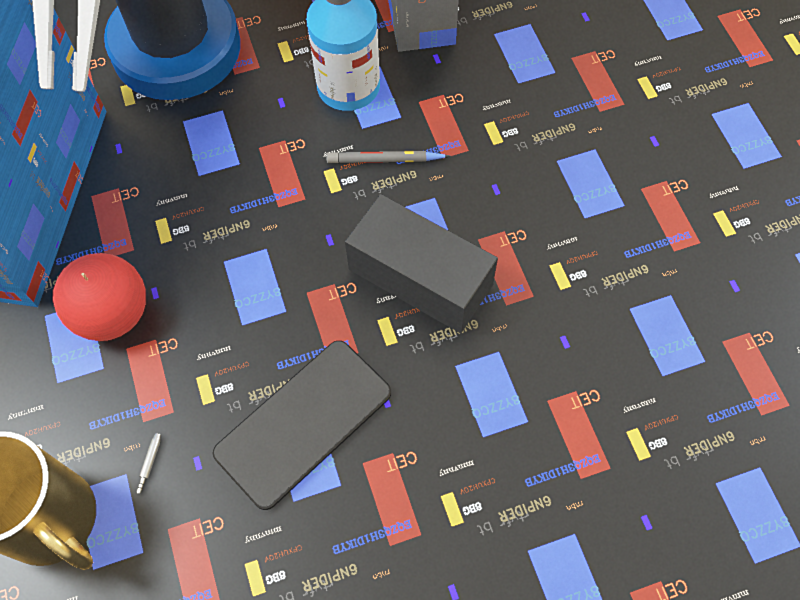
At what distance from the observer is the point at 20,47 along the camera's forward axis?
75.0cm

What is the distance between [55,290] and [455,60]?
47.1cm

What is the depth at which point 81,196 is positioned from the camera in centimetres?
89.2

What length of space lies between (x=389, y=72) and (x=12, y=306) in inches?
17.52

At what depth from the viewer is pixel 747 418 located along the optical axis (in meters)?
0.79

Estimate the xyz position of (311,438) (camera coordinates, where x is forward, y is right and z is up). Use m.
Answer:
(0.777, -0.077, -0.120)

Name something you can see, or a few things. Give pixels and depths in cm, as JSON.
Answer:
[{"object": "mug", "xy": [52, 512], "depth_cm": 67.4}, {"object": "box", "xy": [420, 262], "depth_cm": 79.1}]

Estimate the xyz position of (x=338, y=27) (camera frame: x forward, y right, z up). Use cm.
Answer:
(83.0, -5.7, 25.3)

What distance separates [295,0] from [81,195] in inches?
12.64

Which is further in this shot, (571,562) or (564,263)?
(564,263)

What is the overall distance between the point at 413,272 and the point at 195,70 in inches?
12.93

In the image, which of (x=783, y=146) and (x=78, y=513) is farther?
(x=783, y=146)

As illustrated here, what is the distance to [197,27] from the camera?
908mm

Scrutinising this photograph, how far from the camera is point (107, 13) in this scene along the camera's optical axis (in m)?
0.99

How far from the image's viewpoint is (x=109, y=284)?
2.538 feet

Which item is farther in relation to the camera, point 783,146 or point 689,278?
point 783,146

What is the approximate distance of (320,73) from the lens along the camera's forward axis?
0.89 m

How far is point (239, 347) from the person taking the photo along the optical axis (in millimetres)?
822
